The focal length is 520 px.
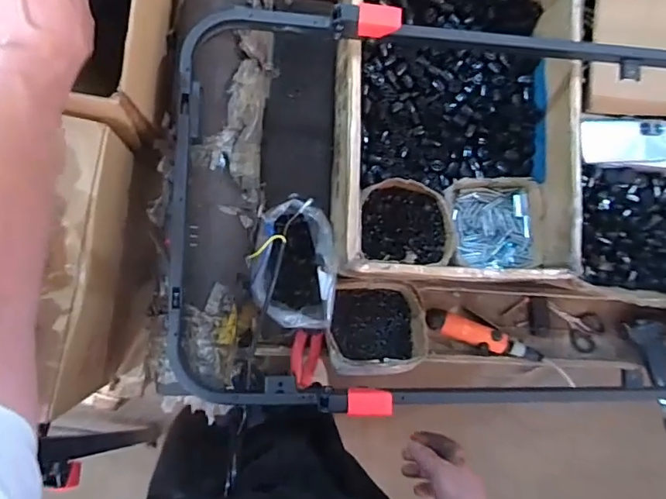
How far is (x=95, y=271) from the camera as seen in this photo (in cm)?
60.6

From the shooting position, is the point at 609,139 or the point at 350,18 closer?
the point at 350,18

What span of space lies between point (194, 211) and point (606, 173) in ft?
2.313

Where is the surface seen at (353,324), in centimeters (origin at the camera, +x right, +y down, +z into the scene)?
(3.4, 12.5, 86.1)

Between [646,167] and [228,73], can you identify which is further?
[646,167]

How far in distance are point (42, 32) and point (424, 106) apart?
595 mm

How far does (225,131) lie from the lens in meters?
0.667

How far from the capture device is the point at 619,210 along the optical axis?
92.0 cm

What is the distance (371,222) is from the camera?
0.830 metres

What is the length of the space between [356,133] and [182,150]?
231mm

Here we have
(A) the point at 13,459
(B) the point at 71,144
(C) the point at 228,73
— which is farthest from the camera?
(C) the point at 228,73

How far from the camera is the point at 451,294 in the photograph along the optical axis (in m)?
0.928

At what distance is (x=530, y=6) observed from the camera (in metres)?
0.868

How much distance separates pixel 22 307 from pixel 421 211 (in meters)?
0.605

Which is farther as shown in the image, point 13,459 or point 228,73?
point 228,73

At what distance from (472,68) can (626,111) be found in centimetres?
30.4

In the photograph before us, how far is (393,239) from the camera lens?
2.714 ft

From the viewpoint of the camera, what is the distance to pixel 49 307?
57.2cm

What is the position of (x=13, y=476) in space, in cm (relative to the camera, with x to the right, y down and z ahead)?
(-17.2, 12.2, 27.7)

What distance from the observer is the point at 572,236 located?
75.5 cm

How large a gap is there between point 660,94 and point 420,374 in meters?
1.009

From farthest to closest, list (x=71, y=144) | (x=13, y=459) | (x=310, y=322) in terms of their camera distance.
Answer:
(x=310, y=322), (x=71, y=144), (x=13, y=459)

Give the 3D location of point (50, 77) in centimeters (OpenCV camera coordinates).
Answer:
(-24.3, -14.8, 44.5)
